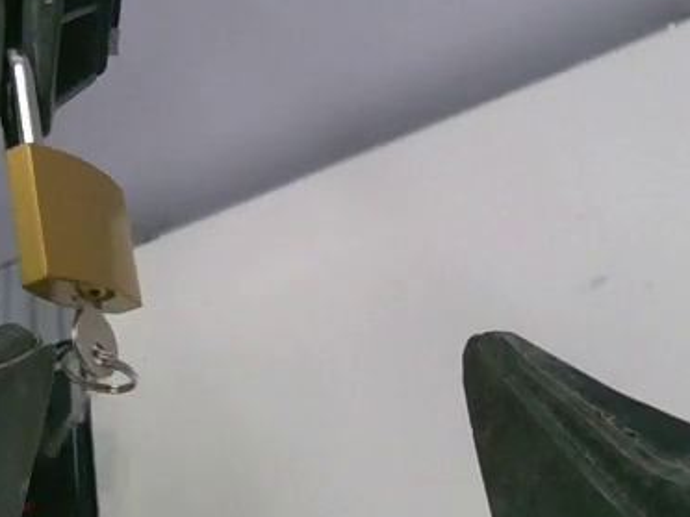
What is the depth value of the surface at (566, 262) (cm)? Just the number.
67.5
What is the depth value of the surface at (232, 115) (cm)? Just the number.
82.5
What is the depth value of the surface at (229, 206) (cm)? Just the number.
84.0
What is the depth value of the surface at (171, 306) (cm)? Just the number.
75.2
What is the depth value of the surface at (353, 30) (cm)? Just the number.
80.6
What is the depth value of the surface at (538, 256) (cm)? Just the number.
68.6
